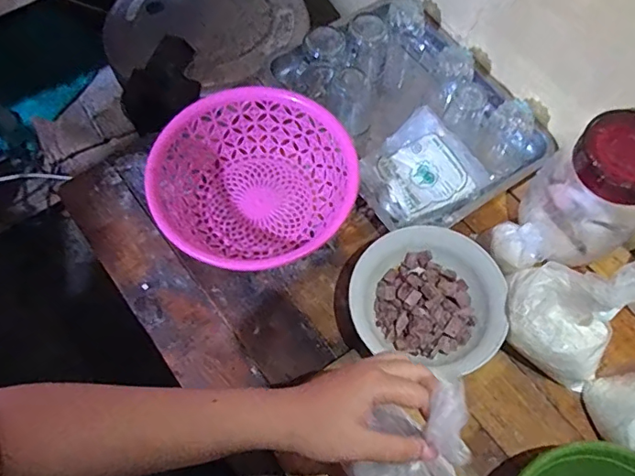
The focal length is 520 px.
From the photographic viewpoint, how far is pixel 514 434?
1.964ft

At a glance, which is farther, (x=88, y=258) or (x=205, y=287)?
(x=88, y=258)

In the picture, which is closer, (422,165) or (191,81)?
(422,165)

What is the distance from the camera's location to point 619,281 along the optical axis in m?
0.490

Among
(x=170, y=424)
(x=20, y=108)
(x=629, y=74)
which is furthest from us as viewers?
(x=20, y=108)

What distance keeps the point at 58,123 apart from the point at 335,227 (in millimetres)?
1075

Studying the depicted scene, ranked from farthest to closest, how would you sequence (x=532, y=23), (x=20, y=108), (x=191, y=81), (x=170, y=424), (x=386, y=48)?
(x=20, y=108)
(x=191, y=81)
(x=386, y=48)
(x=532, y=23)
(x=170, y=424)

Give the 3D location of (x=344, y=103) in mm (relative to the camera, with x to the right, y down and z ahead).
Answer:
(41, -197, 757)

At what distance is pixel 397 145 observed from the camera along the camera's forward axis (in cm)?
72.3

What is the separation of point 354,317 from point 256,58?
0.534m

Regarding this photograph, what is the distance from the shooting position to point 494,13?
2.333ft

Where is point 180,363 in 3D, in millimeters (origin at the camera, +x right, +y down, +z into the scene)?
(-166, 154, 636)

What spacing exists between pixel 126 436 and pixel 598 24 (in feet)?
2.093

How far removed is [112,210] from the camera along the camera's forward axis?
28.28 inches

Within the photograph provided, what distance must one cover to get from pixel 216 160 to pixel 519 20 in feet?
1.494

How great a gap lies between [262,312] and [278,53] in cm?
40.5

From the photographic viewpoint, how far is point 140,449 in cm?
36.0

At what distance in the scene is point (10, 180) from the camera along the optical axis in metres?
1.309

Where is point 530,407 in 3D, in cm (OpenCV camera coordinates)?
(25.8, 20.5, 61.3)

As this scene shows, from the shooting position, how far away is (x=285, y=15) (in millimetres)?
924

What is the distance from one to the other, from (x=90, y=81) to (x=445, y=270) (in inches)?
46.98

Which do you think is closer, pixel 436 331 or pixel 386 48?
pixel 436 331

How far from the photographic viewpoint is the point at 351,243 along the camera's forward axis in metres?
0.701
